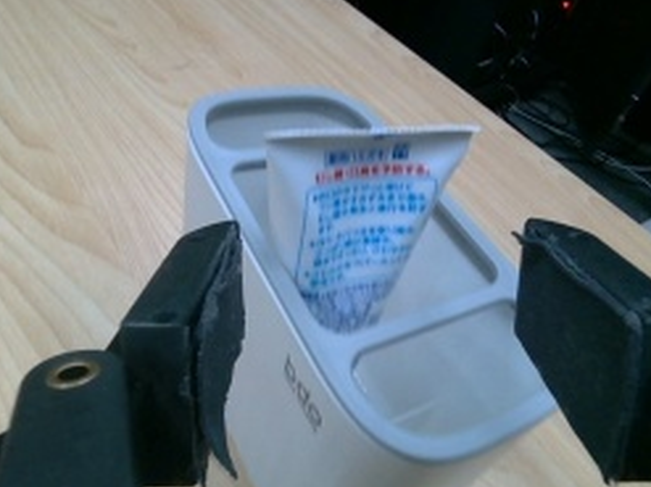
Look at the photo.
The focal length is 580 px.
**Question:** Find the depth of the spot at pixel (322, 383). No need to be exact. Don't use digits.
**Answer:** one hundred forty-six millimetres

**Question:** Find the depth of the spot at pixel (90, 377). No need to be exact. Don't use digits.
**Answer:** sixty-four millimetres

**Question:** Find the depth of the spot at pixel (191, 380). No need to be exact. Don't use digits.
**Answer:** seventy millimetres

**Question:** Find the depth of the spot at pixel (591, 196). No need to be exact. Don't use digits.
**Answer:** four hundred thirty millimetres

**Question:** Find the depth of the spot at pixel (541, 88). No need to be exact. Don't use digits.
**Answer:** one thousand eight hundred ninety-two millimetres

**Question:** Find the depth of the spot at pixel (425, 103). No need to be exact. Don't use digits.
**Answer:** four hundred sixty-two millimetres

**Question:** Give an estimate of the distance between the spot at pixel (191, 380) and the spot at pixel (425, 103). No need to be exact. Don't use digits.
**Answer:** four hundred twenty-four millimetres

**Question:** What depth would a depth sensor at the camera report for the spot at pixel (167, 169)? No need to be exact. Don't use digits.
**Answer:** three hundred forty-one millimetres

